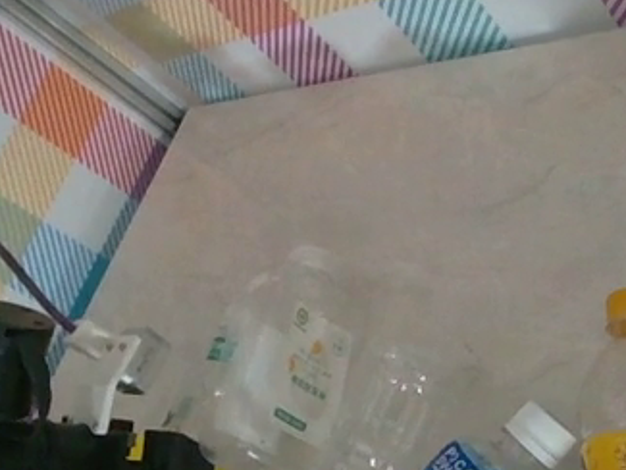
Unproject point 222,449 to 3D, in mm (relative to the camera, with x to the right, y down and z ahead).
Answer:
(-59, 138, 498)

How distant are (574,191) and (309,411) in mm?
230

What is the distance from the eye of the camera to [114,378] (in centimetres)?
51.4

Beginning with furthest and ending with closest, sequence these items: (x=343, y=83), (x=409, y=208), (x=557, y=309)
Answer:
(x=343, y=83) → (x=409, y=208) → (x=557, y=309)

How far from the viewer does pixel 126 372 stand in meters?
0.516

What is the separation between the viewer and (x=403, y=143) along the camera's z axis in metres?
0.643

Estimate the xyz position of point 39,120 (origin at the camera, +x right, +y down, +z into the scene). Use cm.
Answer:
(-33.0, -13.8, 88.5)

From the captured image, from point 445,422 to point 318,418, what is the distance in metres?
0.092

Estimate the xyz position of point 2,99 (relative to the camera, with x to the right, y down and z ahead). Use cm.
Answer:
(-36.3, -15.8, 85.3)

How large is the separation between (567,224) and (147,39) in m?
0.540

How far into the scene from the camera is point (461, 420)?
479 mm

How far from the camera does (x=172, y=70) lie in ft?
2.919

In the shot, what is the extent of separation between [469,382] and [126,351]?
0.229 m

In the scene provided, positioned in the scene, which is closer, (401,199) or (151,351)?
(151,351)

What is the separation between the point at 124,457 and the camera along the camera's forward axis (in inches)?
19.36

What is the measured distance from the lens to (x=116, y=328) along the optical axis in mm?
800

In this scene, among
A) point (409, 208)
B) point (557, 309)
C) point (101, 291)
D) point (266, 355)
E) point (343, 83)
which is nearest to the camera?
point (557, 309)

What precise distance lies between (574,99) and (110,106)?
0.609 meters

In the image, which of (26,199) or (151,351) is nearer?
(151,351)

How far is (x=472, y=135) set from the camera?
0.592 meters

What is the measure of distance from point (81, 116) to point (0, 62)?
11.8 cm

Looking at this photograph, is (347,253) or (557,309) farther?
(347,253)

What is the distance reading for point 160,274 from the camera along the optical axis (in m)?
0.798
